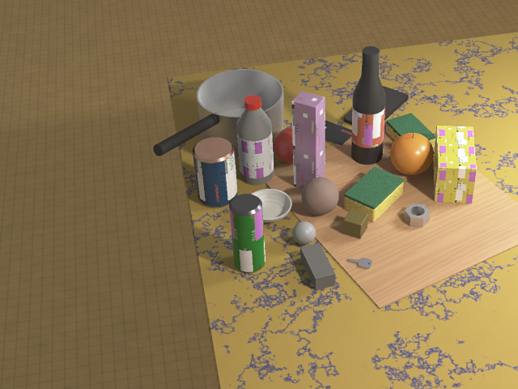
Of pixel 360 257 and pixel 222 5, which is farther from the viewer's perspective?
pixel 222 5

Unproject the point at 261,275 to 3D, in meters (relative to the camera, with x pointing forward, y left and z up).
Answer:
(1.491, -0.005, -0.134)

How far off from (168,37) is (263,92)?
2199 millimetres

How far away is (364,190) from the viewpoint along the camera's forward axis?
1588 millimetres

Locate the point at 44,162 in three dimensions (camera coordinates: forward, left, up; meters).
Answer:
(3.274, 0.785, 0.117)

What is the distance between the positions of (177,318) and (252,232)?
1.271 m

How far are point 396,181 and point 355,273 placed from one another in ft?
0.710

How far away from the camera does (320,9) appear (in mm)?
4071

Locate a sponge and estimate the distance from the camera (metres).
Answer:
[374, 193], 1.582 metres

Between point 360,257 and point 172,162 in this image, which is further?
point 172,162

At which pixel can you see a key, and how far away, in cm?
(362, 262), 149.5 cm

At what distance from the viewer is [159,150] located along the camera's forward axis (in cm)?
157.8

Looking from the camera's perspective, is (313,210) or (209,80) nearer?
(313,210)

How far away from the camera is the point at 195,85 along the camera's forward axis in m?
1.950

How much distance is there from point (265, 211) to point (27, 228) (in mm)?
1597

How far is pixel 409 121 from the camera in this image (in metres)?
1.756

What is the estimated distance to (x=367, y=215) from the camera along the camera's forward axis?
1.543m

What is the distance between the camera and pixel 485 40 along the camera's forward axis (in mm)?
2038

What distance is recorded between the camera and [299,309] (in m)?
1.428
